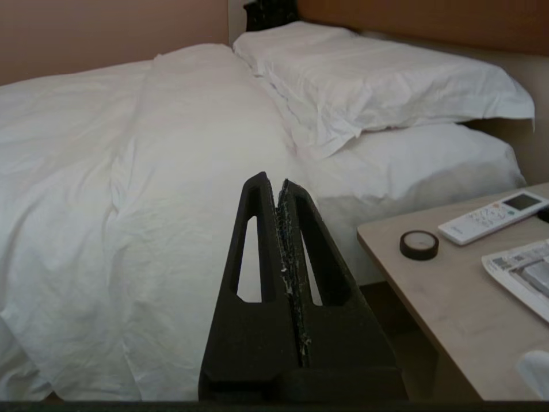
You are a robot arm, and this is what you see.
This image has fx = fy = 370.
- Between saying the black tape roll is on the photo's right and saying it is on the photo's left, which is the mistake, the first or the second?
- The second
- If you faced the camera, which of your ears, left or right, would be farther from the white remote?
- Right
